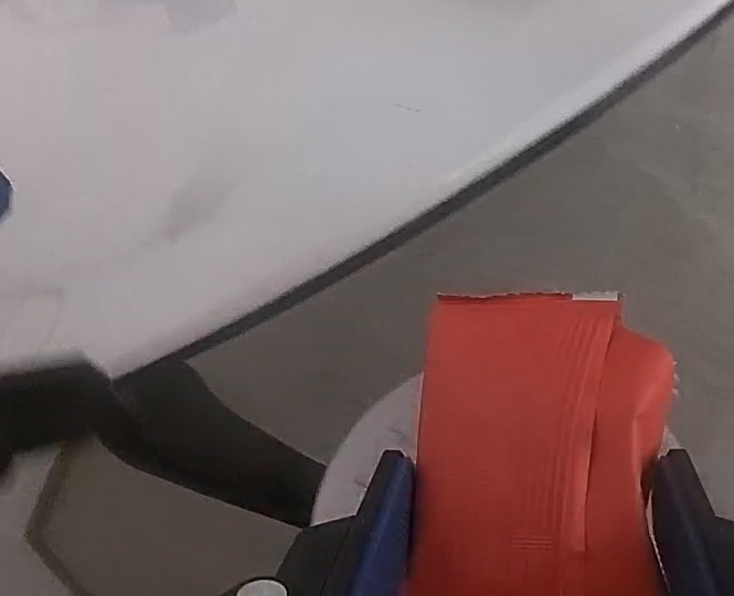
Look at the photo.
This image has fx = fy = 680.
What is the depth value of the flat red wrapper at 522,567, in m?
approx. 0.098 m
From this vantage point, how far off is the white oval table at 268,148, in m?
approx. 0.271 m
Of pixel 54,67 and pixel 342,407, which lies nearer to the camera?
pixel 54,67
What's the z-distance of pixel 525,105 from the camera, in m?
approx. 0.230 m
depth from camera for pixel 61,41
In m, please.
approx. 0.406 m
